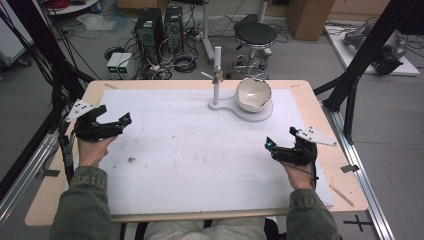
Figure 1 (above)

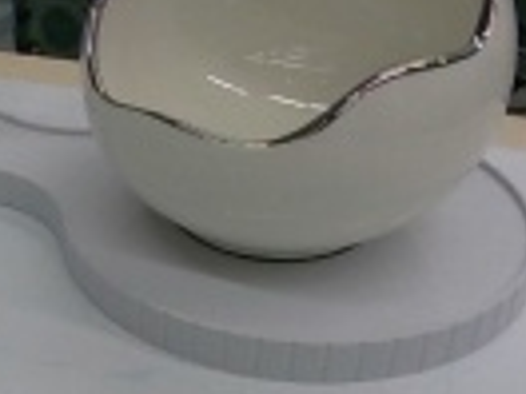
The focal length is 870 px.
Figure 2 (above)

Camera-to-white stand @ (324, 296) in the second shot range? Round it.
about 0.28m

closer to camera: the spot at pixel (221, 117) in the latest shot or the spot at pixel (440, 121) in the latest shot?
the spot at pixel (440, 121) in the latest shot

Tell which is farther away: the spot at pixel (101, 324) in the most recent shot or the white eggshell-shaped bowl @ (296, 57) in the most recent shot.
the white eggshell-shaped bowl @ (296, 57) in the most recent shot

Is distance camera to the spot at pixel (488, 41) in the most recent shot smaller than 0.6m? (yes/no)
yes

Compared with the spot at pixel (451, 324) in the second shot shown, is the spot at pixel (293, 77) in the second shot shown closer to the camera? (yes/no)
no

